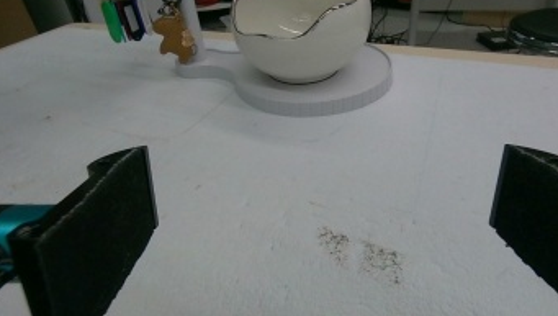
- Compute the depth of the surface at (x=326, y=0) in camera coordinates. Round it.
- ~0.36 meters
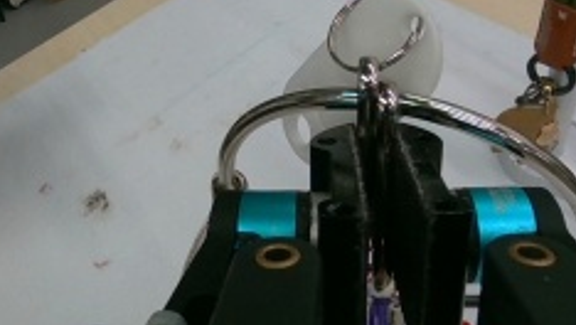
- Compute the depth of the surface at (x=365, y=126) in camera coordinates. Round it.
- ~0.11 meters
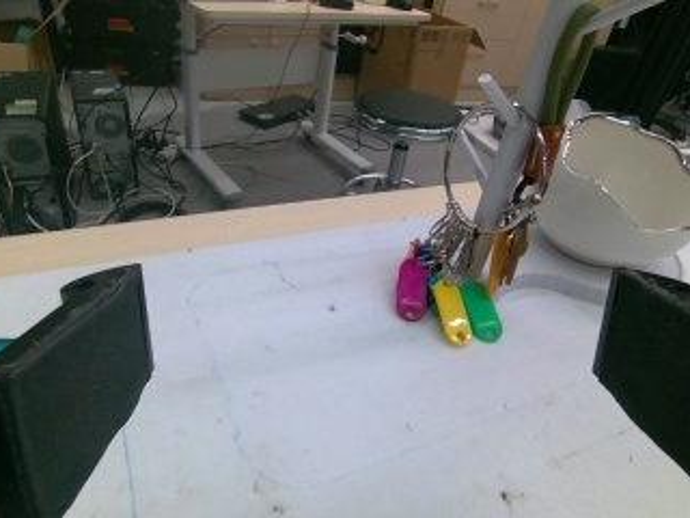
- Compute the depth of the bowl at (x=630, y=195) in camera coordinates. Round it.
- ~0.42 meters
